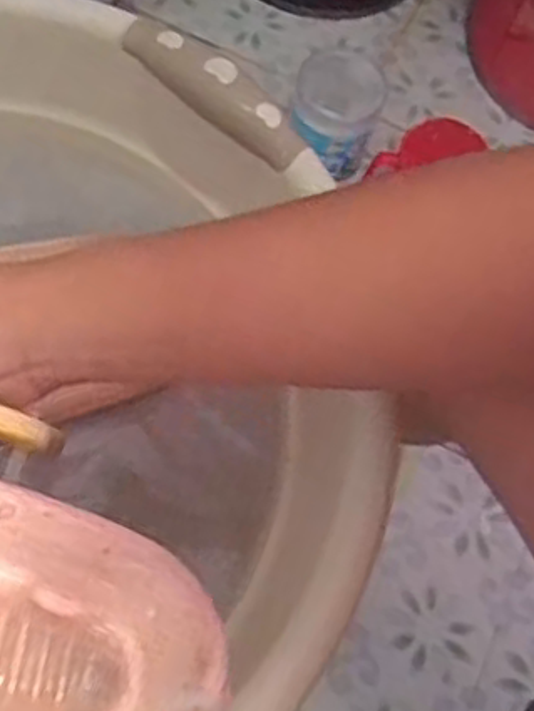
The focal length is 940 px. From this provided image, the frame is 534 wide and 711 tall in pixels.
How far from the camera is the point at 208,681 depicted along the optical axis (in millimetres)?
295

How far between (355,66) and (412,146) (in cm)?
9.5

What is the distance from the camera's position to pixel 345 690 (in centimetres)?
79.9

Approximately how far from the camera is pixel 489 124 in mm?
1042

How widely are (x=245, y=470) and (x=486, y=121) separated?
671 millimetres

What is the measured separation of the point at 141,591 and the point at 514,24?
82.4cm

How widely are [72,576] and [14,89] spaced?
327mm

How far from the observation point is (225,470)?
507 mm

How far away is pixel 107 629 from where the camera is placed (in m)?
0.293

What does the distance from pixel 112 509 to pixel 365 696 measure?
39.4 cm

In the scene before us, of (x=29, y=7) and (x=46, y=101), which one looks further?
(x=46, y=101)

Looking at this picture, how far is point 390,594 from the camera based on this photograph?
827mm

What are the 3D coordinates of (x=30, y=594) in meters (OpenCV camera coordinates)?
(-0.073, 0.073, 0.292)

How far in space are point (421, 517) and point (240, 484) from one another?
1.228 feet

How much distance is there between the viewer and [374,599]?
0.823 metres

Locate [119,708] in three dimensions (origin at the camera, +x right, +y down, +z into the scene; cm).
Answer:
(-4.4, 10.3, 28.6)

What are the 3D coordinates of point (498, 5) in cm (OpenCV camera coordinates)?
(23.8, -36.2, 96.6)

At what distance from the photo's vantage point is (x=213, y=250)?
0.323m

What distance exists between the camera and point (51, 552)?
29.5cm
